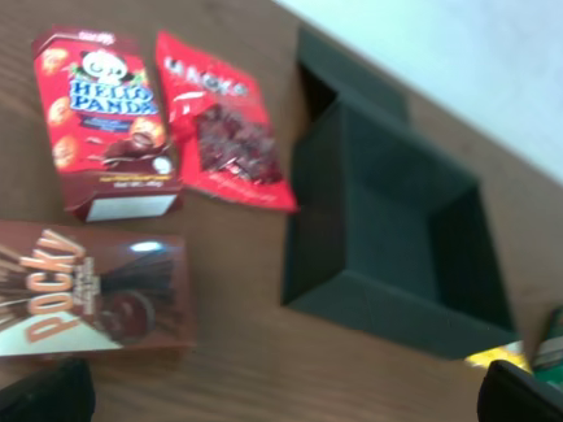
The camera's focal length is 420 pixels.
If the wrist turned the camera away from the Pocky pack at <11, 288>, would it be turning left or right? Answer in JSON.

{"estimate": "right"}

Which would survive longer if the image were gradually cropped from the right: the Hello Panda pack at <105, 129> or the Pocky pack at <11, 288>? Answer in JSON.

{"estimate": "the Pocky pack"}

